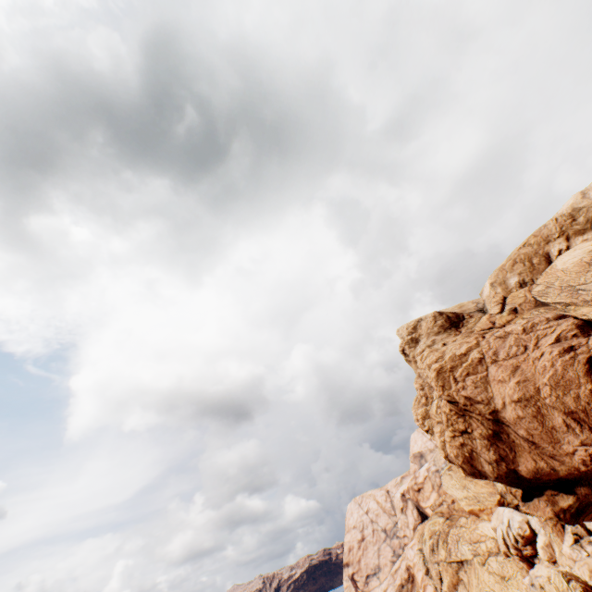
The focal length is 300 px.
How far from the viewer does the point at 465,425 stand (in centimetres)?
2748

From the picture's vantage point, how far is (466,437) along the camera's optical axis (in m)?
27.5

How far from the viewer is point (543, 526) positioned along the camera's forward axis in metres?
49.8

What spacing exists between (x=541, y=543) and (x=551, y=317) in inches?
1971

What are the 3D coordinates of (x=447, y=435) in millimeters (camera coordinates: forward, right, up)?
(29172, 14905, -13720)

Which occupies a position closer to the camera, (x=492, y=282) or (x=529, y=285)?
(x=529, y=285)

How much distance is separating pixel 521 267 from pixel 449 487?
6884 cm

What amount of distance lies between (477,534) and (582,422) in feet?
224

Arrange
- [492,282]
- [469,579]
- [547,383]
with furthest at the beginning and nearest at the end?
1. [469,579]
2. [492,282]
3. [547,383]

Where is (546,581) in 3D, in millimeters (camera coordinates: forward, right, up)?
(46406, 39228, -44739)

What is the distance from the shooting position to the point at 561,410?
2120 cm

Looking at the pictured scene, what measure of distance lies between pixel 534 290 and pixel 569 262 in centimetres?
398

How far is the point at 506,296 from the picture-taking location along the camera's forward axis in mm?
34875

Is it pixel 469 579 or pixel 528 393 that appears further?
pixel 469 579

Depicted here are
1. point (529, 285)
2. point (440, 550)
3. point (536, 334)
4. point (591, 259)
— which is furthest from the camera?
point (440, 550)

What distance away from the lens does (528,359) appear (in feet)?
77.7

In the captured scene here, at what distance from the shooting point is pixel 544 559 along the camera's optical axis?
157ft

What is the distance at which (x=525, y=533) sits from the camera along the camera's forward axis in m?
54.6

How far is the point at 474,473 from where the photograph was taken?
2753 cm

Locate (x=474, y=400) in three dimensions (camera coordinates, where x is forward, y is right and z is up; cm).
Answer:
(2628, 1589, -932)

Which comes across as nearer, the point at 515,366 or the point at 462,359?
the point at 515,366

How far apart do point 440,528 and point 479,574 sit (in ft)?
47.4

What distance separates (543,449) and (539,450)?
1.38 feet
